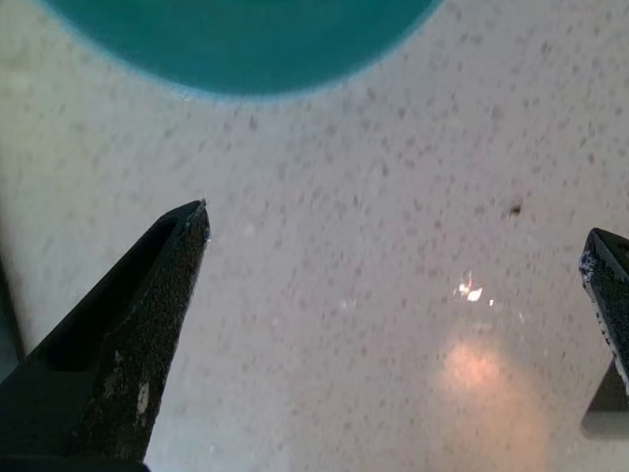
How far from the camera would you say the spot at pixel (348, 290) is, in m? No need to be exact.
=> ~0.22 meters
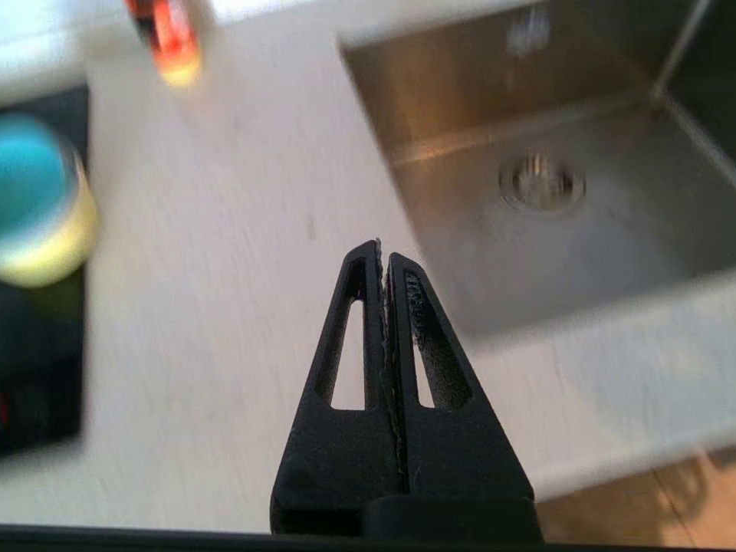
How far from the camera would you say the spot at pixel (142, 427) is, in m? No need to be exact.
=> ~0.35 meters
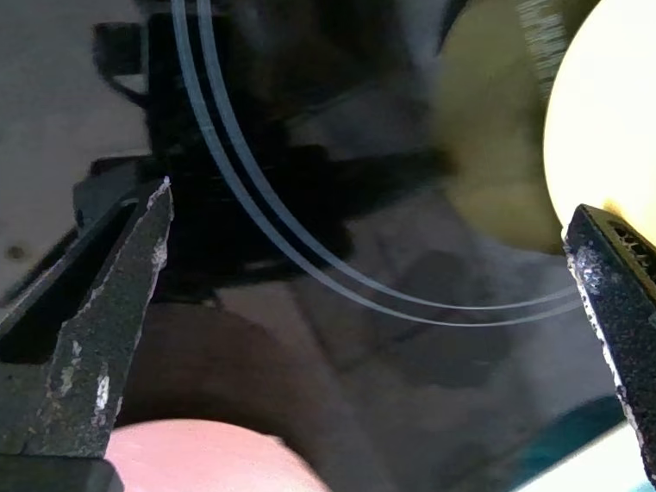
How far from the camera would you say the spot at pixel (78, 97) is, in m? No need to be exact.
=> ~0.13 meters
